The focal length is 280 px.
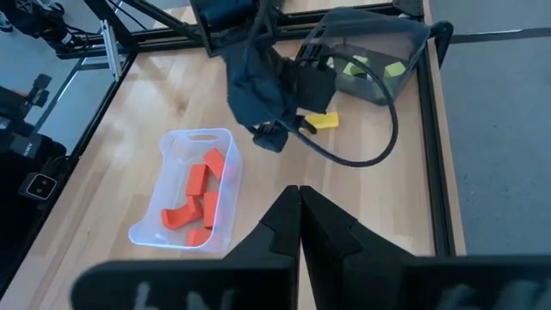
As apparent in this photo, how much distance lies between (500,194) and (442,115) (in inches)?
36.42

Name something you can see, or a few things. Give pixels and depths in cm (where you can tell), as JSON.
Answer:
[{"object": "cable", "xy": [394, 129]}, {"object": "yellow block", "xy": [323, 122], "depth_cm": 51.7}]

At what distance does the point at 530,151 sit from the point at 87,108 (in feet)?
5.47

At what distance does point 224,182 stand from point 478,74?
5.093 ft

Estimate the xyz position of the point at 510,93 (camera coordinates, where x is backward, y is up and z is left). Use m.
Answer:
(-1.312, 0.293, -1.131)

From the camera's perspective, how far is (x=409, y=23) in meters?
0.53

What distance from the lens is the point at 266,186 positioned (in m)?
0.49

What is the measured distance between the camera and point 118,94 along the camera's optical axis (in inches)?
28.22

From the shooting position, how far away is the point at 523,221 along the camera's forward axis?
104.7 centimetres

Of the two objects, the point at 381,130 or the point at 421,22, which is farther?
the point at 421,22

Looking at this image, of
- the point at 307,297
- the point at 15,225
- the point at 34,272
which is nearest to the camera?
the point at 307,297

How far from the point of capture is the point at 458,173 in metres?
1.18

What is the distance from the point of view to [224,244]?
1.440 feet

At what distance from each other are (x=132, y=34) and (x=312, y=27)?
50.9 cm

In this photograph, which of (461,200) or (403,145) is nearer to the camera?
(403,145)

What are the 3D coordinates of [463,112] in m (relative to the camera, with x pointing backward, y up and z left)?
(-1.318, 0.203, -0.906)

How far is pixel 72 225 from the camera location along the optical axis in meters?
0.54

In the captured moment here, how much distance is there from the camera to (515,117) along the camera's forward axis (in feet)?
4.11
